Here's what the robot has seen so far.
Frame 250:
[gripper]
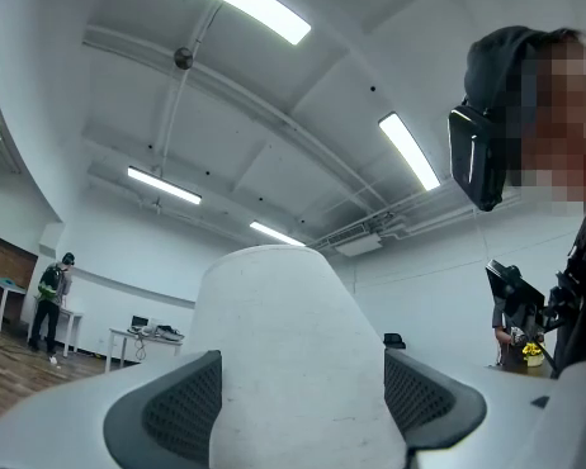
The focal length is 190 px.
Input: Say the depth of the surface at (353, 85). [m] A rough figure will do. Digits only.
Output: 1.9
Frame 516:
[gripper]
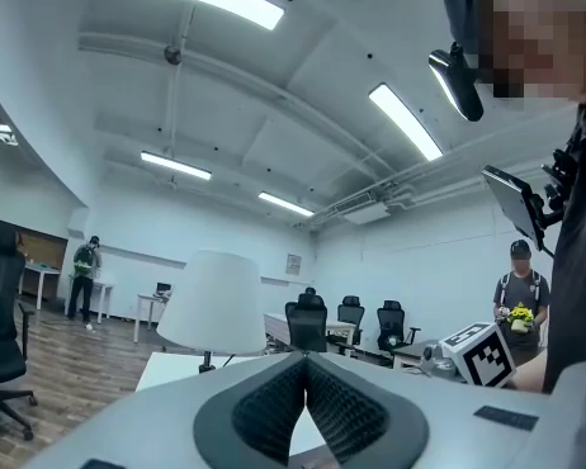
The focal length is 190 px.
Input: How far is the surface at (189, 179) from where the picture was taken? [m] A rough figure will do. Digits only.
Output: 4.0
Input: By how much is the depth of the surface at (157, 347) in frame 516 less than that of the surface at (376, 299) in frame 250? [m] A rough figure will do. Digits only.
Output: 1.4
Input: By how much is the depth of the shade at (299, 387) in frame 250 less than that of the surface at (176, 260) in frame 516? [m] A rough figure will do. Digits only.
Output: 3.8
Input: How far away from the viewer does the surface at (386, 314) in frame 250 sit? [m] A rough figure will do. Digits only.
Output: 3.4
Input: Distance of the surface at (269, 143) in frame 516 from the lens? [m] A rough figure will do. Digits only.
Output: 3.3
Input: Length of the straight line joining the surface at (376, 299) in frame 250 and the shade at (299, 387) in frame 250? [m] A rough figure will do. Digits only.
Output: 4.2
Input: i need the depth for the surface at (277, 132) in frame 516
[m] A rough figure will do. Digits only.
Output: 3.0
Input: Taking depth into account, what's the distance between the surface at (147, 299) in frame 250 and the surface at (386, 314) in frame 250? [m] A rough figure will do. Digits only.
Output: 4.7
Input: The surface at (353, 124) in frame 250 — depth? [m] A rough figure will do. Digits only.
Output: 2.4
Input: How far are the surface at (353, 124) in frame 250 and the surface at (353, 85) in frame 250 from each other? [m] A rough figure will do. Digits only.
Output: 0.5
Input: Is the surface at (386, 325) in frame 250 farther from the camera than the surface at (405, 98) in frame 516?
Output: yes
